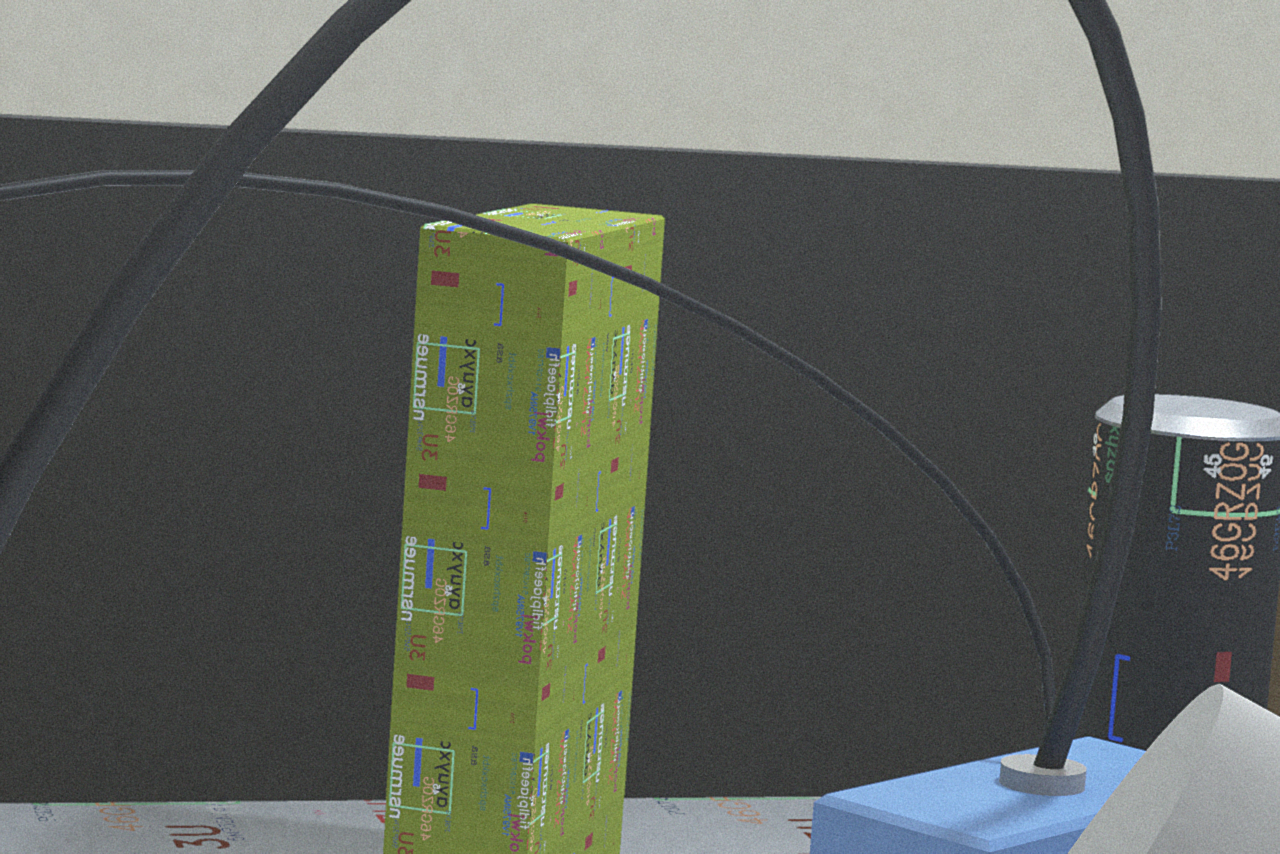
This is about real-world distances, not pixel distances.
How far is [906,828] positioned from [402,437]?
57.7cm

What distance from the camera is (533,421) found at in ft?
2.704

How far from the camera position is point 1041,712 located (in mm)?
1426

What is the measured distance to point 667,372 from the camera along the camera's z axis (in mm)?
1355

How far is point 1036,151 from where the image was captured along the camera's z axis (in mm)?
3704

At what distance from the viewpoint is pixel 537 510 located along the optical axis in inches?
32.55

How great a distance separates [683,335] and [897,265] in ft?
0.308

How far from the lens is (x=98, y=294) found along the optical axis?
4.215 feet

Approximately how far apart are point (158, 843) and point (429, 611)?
0.127 metres

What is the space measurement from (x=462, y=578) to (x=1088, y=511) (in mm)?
187

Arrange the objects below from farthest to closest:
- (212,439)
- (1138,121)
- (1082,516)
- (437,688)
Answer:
(1082,516) > (212,439) > (437,688) > (1138,121)

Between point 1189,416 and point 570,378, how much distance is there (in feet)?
0.575

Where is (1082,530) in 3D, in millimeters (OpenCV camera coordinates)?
(184, 43, 1418)

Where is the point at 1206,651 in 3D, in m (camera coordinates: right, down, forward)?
(0.150, 0.059, 0.901)

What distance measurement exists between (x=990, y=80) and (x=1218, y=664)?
280.0 cm

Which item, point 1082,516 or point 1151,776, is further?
point 1082,516

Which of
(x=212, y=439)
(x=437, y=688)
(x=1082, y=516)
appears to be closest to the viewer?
(x=437, y=688)

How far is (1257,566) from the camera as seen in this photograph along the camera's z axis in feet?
2.964

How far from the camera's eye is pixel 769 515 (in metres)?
1.377

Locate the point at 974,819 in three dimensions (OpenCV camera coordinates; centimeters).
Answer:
(7.7, 9.0, 78.2)

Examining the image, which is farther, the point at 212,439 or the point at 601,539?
the point at 212,439

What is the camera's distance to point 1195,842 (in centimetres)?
26.0
